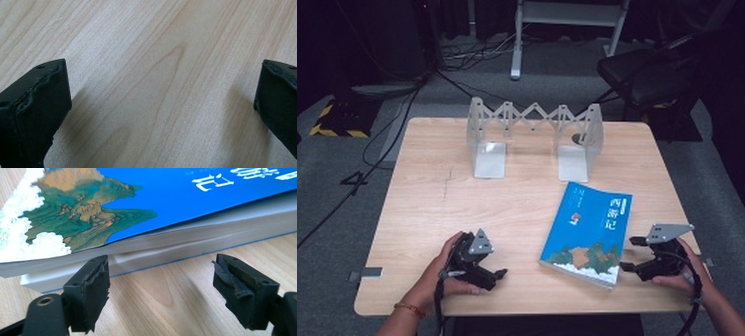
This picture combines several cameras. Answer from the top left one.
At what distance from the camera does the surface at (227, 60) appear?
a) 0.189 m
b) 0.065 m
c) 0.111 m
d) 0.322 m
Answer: c) 0.111 m
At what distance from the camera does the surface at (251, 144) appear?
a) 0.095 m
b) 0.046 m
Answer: a) 0.095 m
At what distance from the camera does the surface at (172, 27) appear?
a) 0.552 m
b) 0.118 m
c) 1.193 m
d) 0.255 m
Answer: b) 0.118 m
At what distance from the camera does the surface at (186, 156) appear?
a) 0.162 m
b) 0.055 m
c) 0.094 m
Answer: c) 0.094 m
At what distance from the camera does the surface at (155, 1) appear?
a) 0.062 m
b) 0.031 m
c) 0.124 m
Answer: c) 0.124 m
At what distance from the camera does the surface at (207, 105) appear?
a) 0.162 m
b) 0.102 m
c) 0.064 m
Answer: b) 0.102 m
